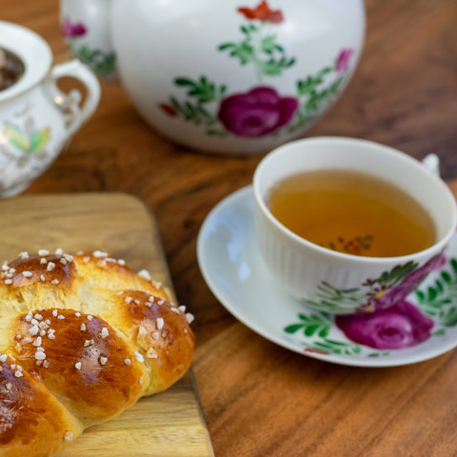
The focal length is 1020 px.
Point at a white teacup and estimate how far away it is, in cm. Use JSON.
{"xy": [335, 267], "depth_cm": 48.0}
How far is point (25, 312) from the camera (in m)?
0.463
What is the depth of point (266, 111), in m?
0.575
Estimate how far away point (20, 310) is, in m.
0.469
